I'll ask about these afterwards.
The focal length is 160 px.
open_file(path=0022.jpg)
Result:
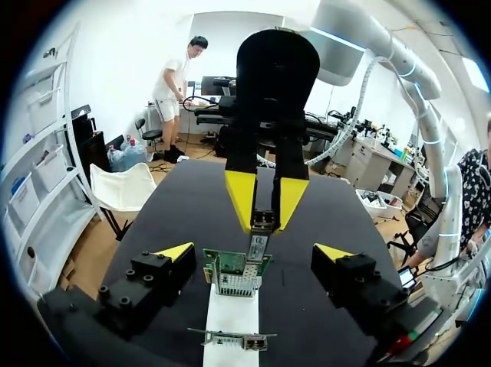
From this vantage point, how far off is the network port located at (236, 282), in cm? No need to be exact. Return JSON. {"result_cm": 17}
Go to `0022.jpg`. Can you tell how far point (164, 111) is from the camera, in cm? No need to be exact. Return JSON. {"result_cm": 159}
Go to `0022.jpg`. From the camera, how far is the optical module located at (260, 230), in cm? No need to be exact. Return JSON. {"result_cm": 11}
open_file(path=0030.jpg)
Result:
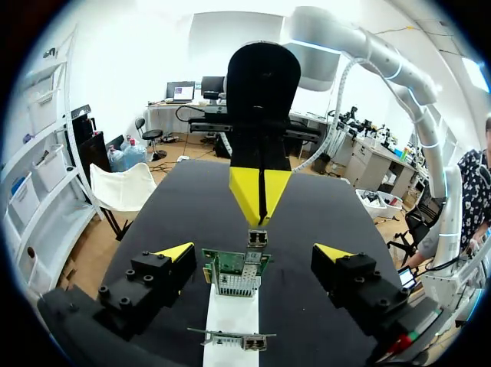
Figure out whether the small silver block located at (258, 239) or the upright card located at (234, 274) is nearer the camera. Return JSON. {"result": "small silver block"}
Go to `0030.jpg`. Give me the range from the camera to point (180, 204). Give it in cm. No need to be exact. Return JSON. {"result_cm": 38}
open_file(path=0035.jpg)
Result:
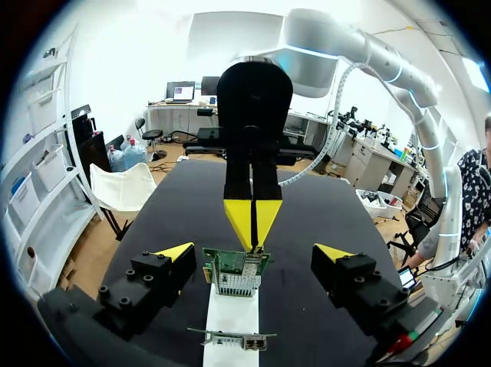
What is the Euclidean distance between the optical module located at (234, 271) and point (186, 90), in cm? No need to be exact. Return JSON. {"result_cm": 287}
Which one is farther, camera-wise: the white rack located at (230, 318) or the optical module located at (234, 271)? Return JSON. {"result": "white rack"}
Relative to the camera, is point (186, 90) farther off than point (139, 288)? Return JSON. {"result": true}
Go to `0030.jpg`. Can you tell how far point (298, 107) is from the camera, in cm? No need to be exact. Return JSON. {"result_cm": 242}
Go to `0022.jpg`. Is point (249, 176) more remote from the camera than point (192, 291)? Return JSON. {"result": false}
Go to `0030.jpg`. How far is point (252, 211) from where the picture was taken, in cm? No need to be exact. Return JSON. {"result_cm": 11}
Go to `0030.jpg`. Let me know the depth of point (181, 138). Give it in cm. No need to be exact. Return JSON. {"result_cm": 270}
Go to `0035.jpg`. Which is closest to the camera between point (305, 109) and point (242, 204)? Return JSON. {"result": "point (242, 204)"}
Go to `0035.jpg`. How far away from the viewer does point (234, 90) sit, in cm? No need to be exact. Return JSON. {"result_cm": 12}
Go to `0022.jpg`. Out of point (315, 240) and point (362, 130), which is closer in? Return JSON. {"result": "point (315, 240)"}
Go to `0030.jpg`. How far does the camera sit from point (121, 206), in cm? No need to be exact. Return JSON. {"result_cm": 81}
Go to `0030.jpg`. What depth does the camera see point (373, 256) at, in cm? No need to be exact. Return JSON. {"result_cm": 30}
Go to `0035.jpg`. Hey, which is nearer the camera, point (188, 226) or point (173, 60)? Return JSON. {"result": "point (188, 226)"}
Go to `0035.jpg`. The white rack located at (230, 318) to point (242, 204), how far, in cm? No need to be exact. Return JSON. {"result_cm": 20}
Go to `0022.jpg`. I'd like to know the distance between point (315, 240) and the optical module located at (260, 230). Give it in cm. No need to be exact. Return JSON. {"result_cm": 29}
